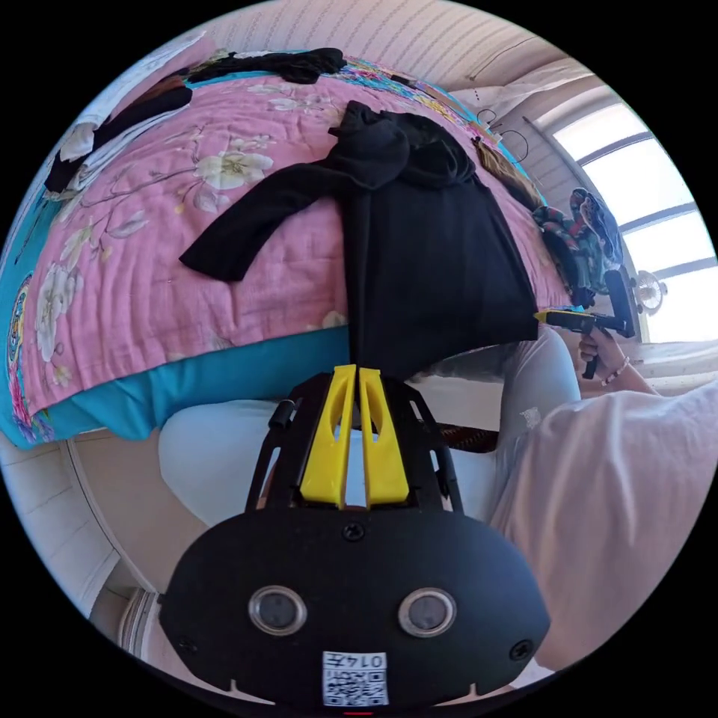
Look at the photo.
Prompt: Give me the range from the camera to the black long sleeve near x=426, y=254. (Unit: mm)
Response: 252 millimetres.

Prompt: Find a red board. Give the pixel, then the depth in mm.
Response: I can't tell, because I don't see any red board.

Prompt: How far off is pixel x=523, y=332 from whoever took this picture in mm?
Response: 390 millimetres.

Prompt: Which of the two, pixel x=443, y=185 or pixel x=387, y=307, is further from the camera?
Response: Pixel x=443, y=185.

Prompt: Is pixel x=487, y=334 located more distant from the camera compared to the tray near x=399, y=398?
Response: This photo doesn't show any tray.

